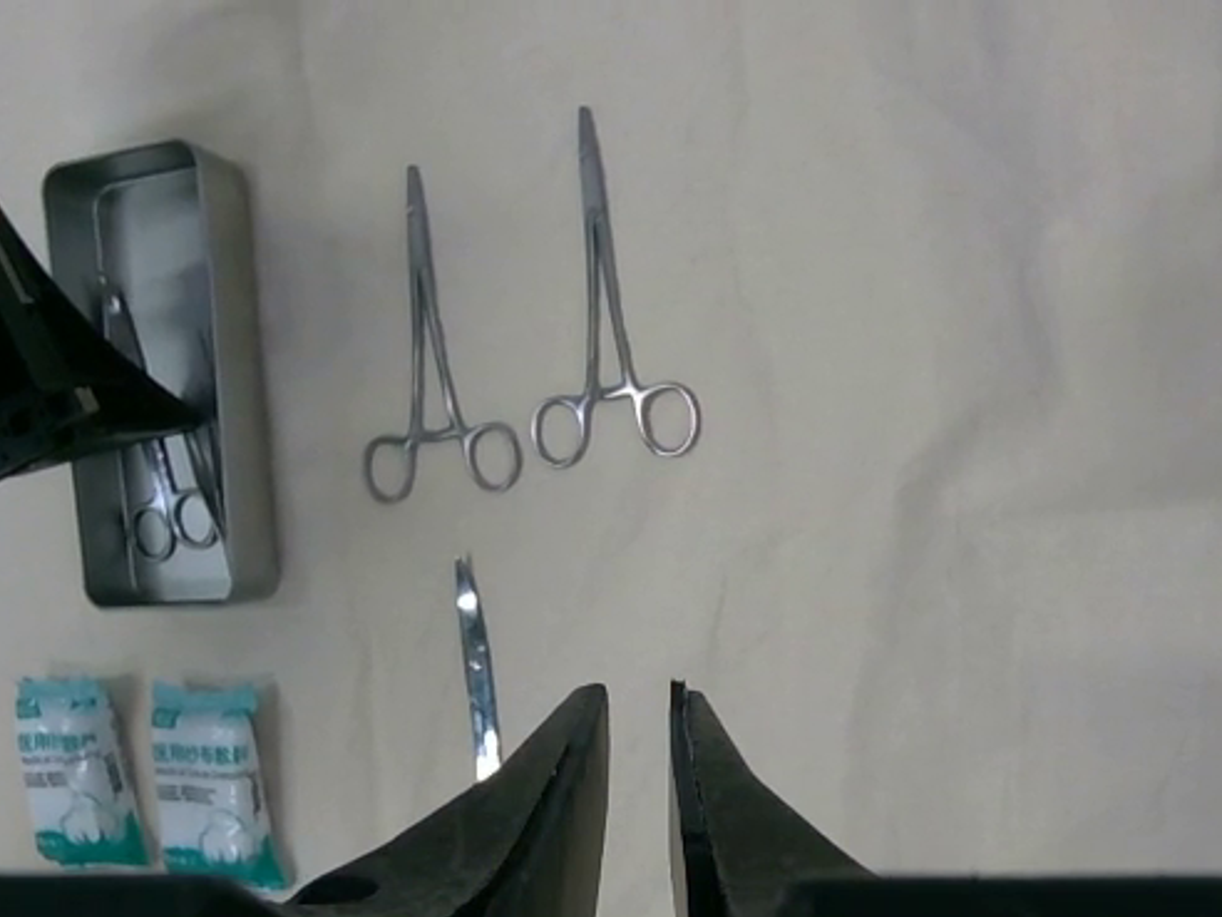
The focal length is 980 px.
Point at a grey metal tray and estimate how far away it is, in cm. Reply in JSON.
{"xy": [150, 217], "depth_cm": 45.0}
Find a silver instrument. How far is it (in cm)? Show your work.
Pixel: (420, 267)
Edges: (410, 167), (440, 441)
Span in pixels = sqrt((440 - 410)^2 + (441 - 167)^2) = 276 px
Physical span: about 11.5 cm
Distance = focal length * physical span / span in pixels = 980 * 11.5 / 276 = 40.8 cm
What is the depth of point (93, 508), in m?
0.46
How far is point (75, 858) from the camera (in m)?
0.48
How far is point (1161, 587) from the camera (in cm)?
34.1
